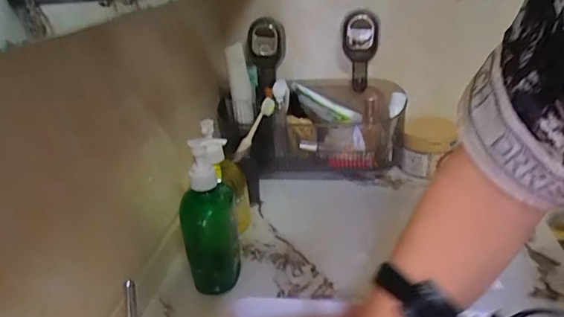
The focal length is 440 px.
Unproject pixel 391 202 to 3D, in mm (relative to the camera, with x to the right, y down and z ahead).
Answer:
(177, 71, 720)

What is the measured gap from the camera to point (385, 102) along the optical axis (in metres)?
0.710

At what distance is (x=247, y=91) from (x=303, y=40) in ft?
0.448

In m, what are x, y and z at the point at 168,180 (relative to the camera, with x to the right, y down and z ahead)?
(-0.178, 0.034, 0.697)

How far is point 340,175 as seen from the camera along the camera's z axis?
0.779m

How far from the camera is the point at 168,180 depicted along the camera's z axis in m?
0.697

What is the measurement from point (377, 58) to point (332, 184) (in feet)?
0.751

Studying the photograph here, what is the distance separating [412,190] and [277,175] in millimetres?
231

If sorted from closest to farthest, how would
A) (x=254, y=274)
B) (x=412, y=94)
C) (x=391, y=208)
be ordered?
(x=254, y=274) → (x=391, y=208) → (x=412, y=94)

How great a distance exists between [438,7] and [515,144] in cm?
49.0

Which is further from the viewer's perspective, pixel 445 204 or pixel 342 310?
pixel 342 310

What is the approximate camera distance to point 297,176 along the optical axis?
78.9cm

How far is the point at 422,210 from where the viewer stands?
0.359m

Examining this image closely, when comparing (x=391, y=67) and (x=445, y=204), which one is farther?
(x=391, y=67)

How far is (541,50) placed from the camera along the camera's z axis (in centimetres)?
26.3

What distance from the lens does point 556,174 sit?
0.280m

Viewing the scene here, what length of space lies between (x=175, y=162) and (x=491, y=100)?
48.9 cm

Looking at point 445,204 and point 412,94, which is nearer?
point 445,204

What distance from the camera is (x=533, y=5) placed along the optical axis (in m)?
0.264

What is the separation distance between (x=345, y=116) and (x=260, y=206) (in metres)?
0.216

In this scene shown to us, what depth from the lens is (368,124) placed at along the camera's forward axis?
2.359 feet

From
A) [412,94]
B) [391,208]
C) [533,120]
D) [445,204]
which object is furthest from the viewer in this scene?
[412,94]

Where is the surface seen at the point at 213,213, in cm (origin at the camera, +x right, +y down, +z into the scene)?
(-7.9, 6.4, 51.5)
